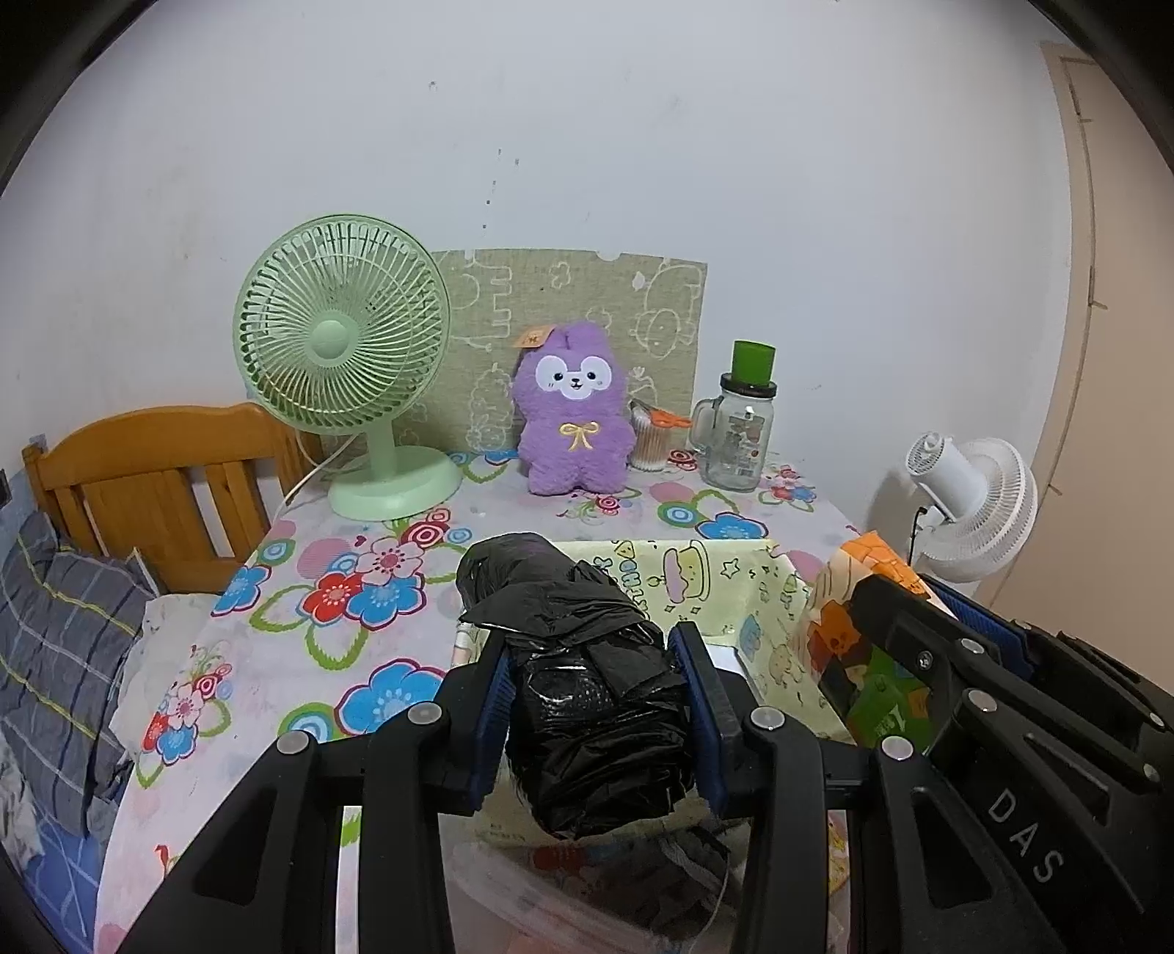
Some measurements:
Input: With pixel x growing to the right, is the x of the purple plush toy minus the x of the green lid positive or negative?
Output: negative
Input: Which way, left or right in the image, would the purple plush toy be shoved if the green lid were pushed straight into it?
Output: left
